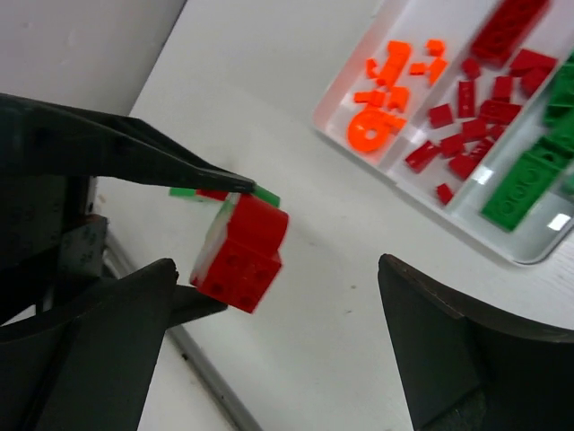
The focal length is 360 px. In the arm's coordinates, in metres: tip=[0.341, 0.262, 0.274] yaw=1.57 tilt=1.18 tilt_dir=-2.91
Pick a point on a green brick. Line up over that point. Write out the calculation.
Green brick: at (533, 174)
Where the gripper would land: (407, 287)
Offset right in the picture ≈ 0.118 m
Offset up in the picture ≈ 0.084 m
Picture right, in the arm's axes = (cos(yaw), sin(yaw)) = (cos(1.57), sin(1.57)) = (0.001, 1.000)
Picture up, in the arm's axes = (-sin(yaw), cos(yaw)) = (-1.000, 0.001)
Move = offset right * picture right + offset up * picture up = 0.118 * (0.001, 1.000) + 0.084 * (-1.000, 0.001) = (-0.084, 0.118) m
New position = tip + move = (0.341, 0.262) + (-0.084, 0.118) = (0.257, 0.380) m
Distance to move = sqrt((-0.084)^2 + 0.118^2) = 0.145 m
Lined up before moving (within 0.02 m)? 0.145 >= 0.02, so no
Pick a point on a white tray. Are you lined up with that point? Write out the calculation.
White tray: at (413, 21)
Where the gripper would land: (407, 287)
Offset right in the picture ≈ 0.040 m
Offset up in the picture ≈ 0.285 m
Picture right, in the arm's axes = (cos(yaw), sin(yaw)) = (cos(1.57), sin(1.57)) = (0.001, 1.000)
Picture up, in the arm's axes = (-sin(yaw), cos(yaw)) = (-1.000, 0.001)
Move = offset right * picture right + offset up * picture up = 0.040 * (0.001, 1.000) + 0.285 * (-1.000, 0.001) = (-0.285, 0.040) m
New position = tip + move = (0.341, 0.262) + (-0.285, 0.040) = (0.056, 0.302) m
Distance to move = sqrt((-0.285)^2 + 0.040^2) = 0.288 m
Lined up (within 0.02 m)? 0.288 >= 0.02, so no
